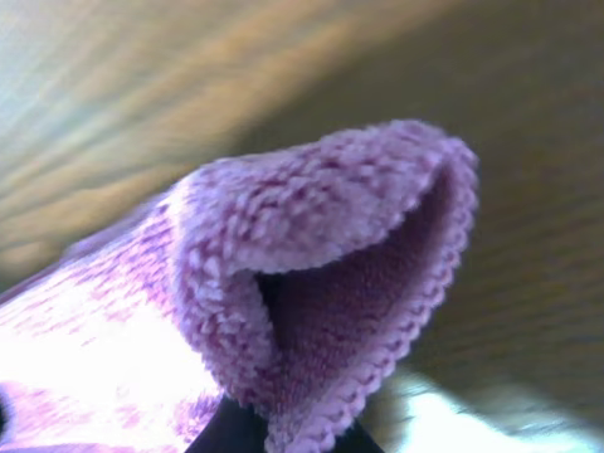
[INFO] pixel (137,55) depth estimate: 138 mm
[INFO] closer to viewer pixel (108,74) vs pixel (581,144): pixel (581,144)
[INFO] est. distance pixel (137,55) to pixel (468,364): 139 mm
